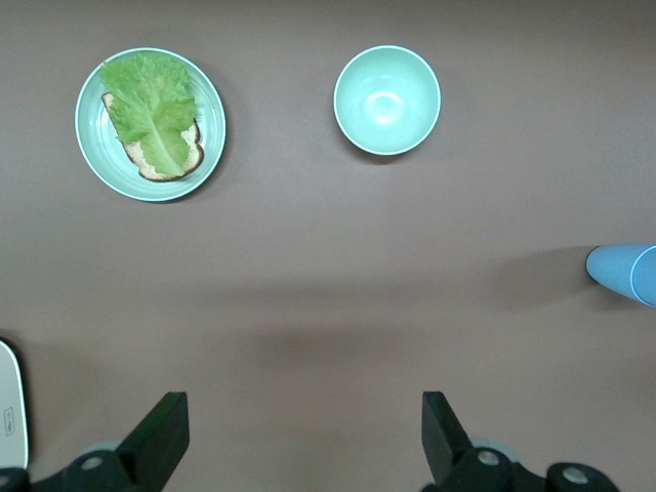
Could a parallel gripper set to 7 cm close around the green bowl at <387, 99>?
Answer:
No
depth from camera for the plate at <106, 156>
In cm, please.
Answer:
54 cm or so.
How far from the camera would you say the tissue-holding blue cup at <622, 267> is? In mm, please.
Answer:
Close to 497 mm.
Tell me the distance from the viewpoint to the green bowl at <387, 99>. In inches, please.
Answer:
Roughly 21 in from the viewpoint.
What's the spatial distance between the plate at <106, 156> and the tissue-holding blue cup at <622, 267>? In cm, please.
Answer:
Roughly 69 cm in a straight line.
